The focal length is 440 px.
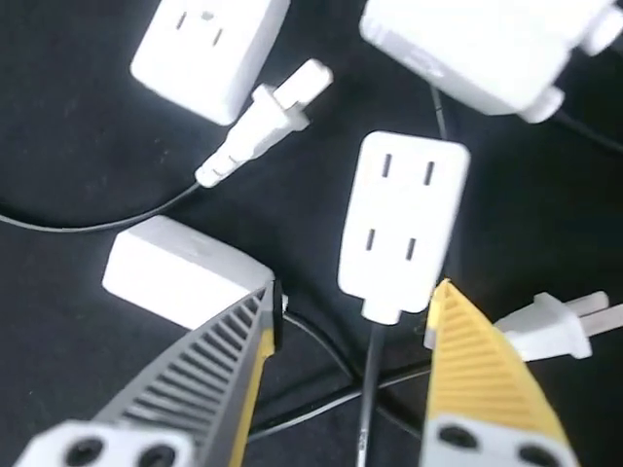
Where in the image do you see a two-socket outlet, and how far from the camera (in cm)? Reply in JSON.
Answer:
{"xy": [404, 224], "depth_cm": 12.6}

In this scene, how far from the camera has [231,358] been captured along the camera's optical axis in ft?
0.317

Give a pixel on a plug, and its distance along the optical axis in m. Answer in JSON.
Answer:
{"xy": [264, 121], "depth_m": 0.132}

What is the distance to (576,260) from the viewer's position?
0.466 ft

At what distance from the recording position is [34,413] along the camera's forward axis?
186mm

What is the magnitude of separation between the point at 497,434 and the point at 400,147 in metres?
0.076

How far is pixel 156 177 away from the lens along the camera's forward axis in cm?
15.9

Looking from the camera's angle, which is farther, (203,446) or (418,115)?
(418,115)

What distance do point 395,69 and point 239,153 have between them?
5.6 centimetres

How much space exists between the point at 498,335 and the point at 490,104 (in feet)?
0.201

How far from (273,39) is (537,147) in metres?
0.089

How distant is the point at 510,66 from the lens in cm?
11.0

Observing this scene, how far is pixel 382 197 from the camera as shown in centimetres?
12.7

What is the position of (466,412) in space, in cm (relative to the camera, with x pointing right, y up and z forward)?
(3.0, -3.4, 8.1)

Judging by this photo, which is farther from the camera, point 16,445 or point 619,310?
point 16,445

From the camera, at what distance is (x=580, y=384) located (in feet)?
0.487

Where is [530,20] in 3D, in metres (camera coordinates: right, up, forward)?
(0.058, 0.053, 0.113)

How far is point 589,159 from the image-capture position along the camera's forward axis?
0.136 metres

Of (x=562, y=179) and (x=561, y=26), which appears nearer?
(x=561, y=26)
